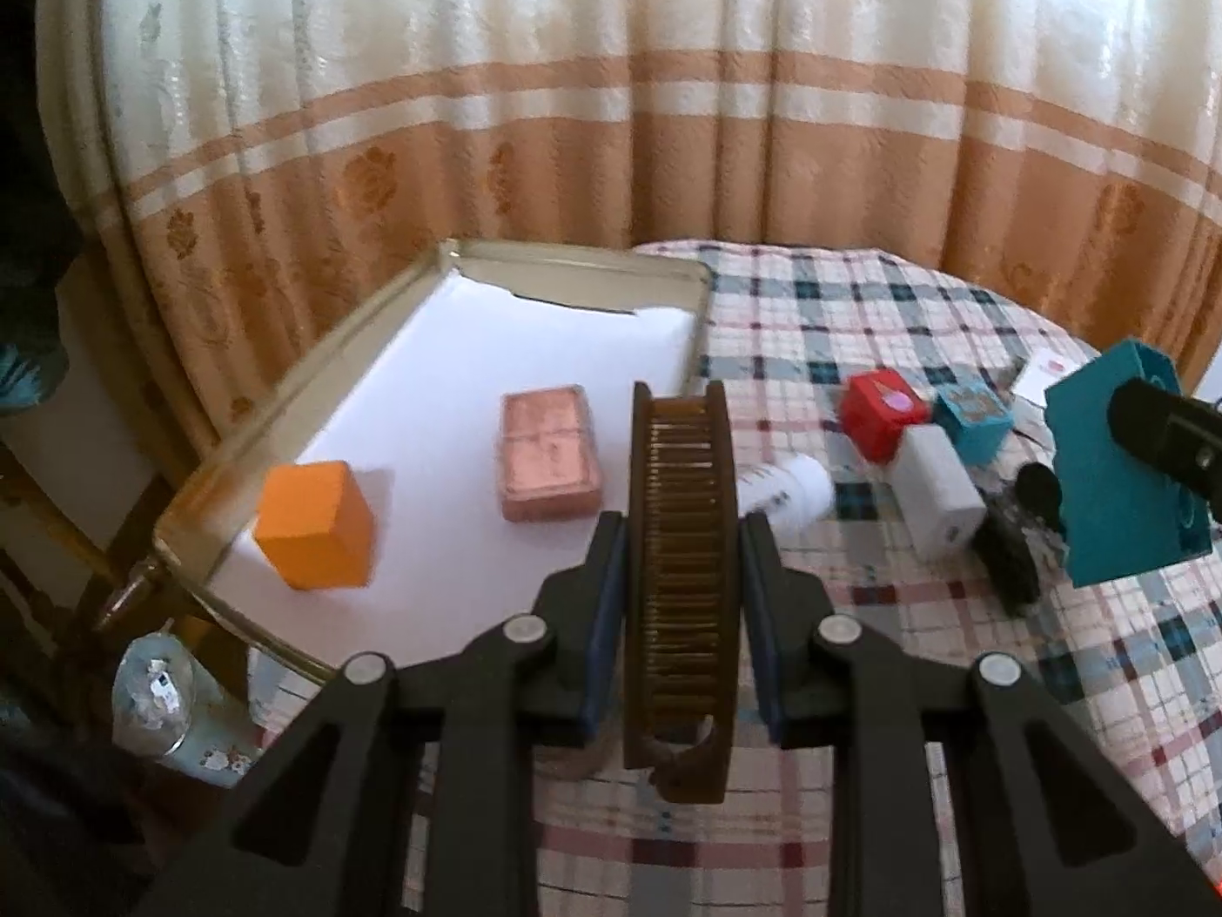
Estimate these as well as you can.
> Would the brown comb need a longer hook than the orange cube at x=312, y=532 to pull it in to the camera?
No.
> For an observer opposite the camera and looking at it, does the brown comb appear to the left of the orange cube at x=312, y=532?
Yes.
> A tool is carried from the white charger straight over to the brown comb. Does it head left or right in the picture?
Left.
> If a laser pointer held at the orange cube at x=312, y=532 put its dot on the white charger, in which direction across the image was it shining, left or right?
Right.
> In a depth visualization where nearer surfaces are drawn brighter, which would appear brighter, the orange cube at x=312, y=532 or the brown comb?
The brown comb.
